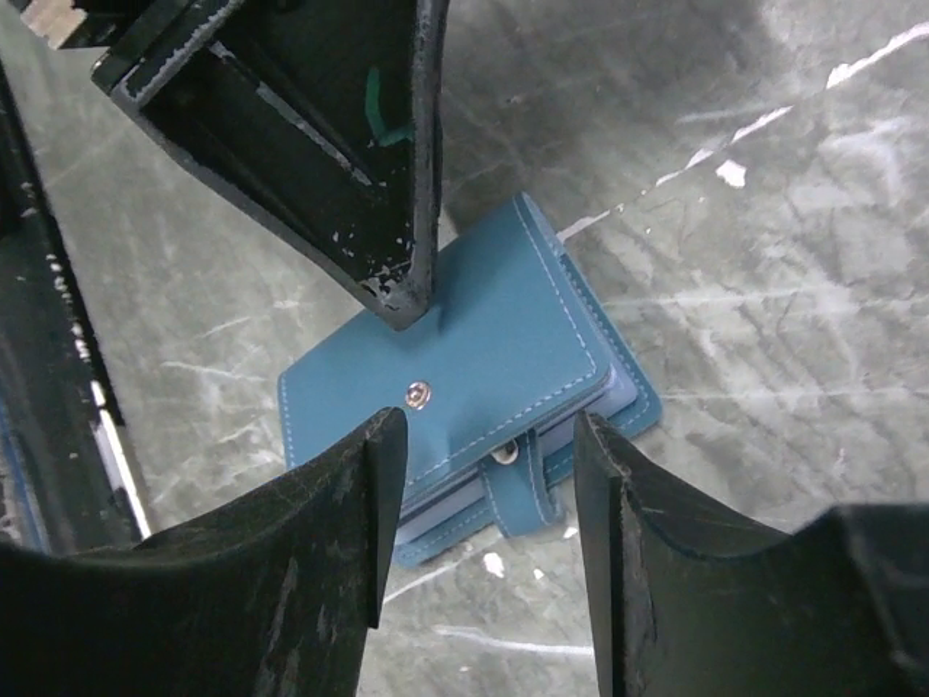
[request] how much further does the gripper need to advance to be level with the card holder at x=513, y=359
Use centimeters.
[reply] The card holder at x=513, y=359 is 2.1 centimeters ahead.
